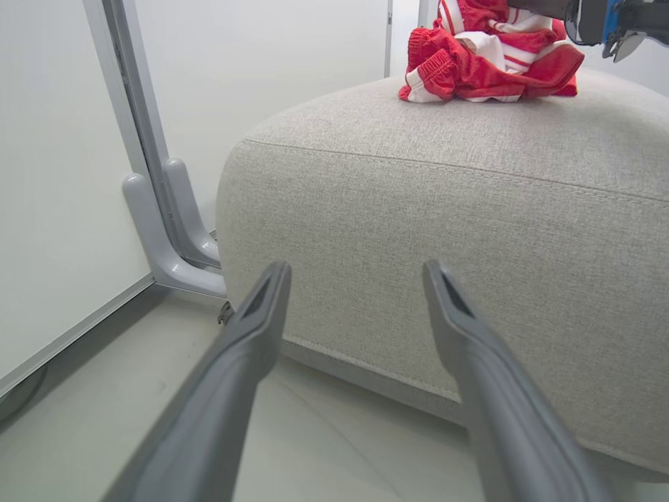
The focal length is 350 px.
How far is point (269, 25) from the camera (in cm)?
73.9
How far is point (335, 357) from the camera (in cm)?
38.6
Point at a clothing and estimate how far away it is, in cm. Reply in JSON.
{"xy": [494, 52], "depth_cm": 32.6}
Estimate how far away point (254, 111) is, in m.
0.753
